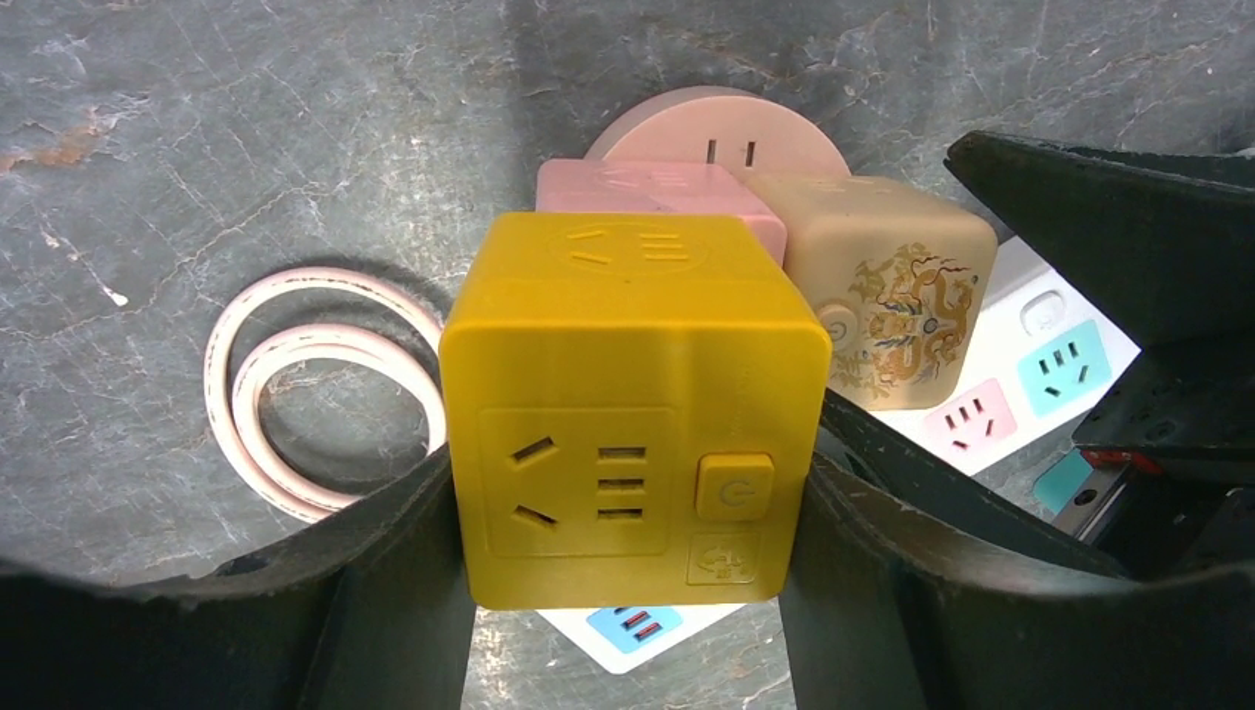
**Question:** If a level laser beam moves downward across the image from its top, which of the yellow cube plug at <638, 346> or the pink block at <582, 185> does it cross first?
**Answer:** the pink block

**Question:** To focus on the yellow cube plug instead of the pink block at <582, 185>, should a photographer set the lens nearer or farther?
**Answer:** nearer

